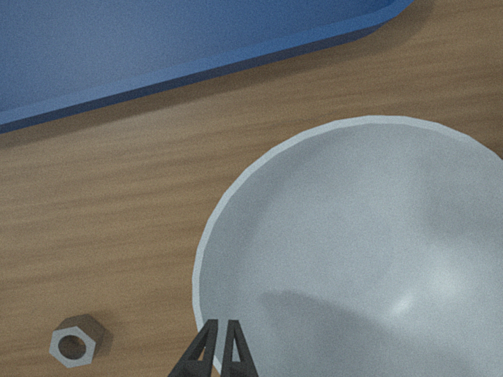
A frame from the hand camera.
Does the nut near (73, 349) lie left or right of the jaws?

left

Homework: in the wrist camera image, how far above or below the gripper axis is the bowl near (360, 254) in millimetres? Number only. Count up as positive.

5

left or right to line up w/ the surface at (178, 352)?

left

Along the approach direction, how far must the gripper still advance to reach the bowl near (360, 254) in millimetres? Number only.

58

